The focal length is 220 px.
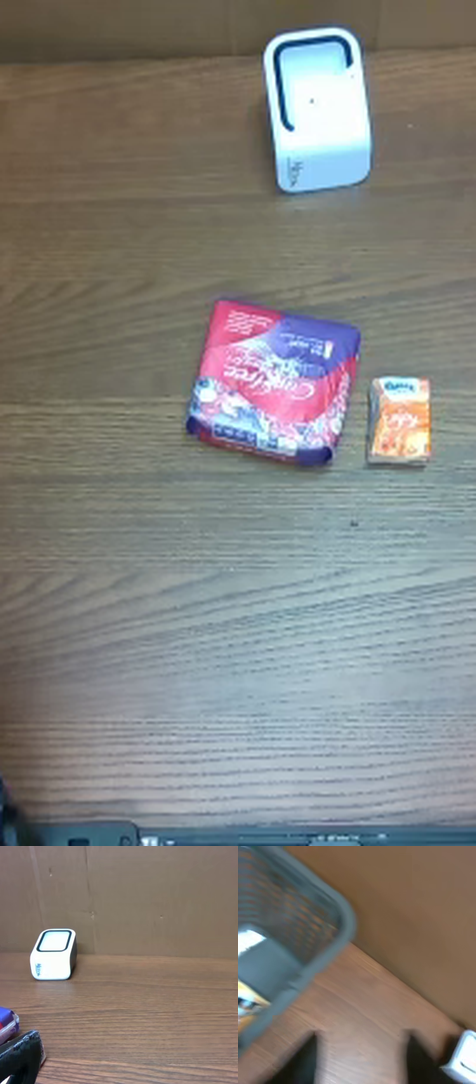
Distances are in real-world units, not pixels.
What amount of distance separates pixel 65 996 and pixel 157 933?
30.6cm

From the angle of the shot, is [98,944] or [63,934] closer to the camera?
[63,934]

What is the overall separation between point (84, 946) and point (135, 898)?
211 millimetres

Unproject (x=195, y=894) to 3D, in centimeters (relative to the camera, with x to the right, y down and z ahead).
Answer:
(20.1, -18.5, 54.2)

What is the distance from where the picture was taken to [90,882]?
575 millimetres

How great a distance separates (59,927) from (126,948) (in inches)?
8.07

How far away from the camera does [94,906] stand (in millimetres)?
602

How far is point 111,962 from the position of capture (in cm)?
60.6

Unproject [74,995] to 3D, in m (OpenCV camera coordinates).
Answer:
(-0.092, 0.063, 0.465)

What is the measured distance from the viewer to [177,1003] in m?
0.420

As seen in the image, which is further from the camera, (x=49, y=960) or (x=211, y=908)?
(x=211, y=908)

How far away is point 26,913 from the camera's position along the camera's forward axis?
644 mm

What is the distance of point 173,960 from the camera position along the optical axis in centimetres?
59.9

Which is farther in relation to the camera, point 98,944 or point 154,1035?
point 98,944

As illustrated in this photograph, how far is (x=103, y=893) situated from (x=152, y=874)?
0.140 meters

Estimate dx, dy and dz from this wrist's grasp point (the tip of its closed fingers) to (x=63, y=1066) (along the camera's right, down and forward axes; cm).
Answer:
(-8.6, 10.6, 20.9)

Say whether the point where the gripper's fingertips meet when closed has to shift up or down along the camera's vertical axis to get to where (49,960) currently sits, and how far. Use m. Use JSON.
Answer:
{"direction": "up", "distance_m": 0.046}

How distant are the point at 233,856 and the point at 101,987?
44.5cm

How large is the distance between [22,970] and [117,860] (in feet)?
1.209

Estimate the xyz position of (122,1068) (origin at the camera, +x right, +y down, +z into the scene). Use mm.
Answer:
(6, 142, 294)

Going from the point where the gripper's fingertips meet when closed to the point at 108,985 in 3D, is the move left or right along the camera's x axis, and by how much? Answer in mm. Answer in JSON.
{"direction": "left", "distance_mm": 33}

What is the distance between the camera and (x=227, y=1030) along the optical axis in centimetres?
34.3

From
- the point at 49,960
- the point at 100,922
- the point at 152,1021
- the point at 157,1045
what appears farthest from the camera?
the point at 100,922

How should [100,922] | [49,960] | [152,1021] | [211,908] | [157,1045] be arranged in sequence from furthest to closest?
[100,922], [211,908], [49,960], [152,1021], [157,1045]

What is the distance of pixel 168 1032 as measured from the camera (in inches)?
13.77

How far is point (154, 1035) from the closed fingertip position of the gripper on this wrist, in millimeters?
268

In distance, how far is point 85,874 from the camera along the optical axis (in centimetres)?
56.9
